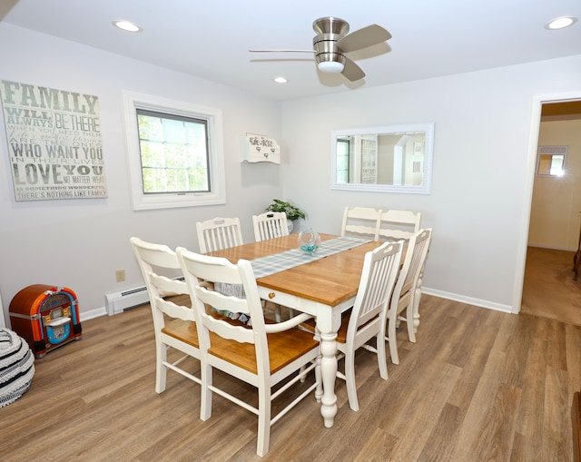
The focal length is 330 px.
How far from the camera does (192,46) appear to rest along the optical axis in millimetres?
2740

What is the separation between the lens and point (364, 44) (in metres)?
2.01

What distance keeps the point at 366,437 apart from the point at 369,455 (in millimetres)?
105

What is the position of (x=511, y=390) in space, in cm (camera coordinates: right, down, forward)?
(139, 100, 207)

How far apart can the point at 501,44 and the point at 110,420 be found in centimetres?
371

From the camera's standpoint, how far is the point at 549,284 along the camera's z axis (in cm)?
404

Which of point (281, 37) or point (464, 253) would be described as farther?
point (464, 253)

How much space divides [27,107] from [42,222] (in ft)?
2.93

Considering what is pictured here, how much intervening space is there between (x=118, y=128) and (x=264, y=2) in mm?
1837

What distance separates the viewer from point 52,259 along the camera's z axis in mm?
2768

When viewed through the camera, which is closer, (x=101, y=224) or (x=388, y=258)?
(x=388, y=258)

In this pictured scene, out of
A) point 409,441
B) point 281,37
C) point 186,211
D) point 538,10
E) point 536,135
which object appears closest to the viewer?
point 409,441

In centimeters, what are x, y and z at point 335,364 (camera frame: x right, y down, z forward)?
(23, 68, 168)

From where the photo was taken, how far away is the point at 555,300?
139 inches

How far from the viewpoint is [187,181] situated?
384 centimetres

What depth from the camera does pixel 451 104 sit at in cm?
338

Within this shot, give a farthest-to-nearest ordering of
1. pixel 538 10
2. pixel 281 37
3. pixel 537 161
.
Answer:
pixel 537 161 → pixel 281 37 → pixel 538 10

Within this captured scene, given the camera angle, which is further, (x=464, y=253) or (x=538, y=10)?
(x=464, y=253)

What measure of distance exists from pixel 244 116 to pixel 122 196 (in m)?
1.85

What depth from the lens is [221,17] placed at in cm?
222

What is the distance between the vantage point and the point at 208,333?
1.69 metres

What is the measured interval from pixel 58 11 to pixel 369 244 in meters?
2.79

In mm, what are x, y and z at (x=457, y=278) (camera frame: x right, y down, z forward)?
(1809, 510, 3562)
